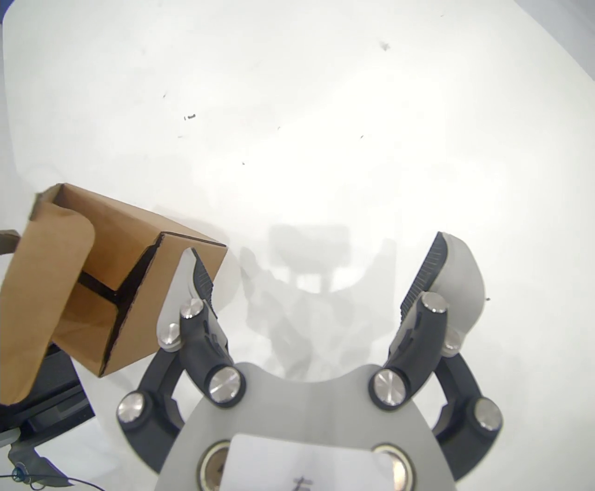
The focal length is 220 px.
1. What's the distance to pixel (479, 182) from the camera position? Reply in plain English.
19.1 centimetres, roughly.
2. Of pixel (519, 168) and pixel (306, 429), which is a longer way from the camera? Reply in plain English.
The farther one is pixel (519, 168).
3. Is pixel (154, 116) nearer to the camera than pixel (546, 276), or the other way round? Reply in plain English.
Pixel (546, 276), by the look of it.
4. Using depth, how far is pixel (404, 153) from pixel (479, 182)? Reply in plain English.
Roughly 6.9 centimetres in a straight line.
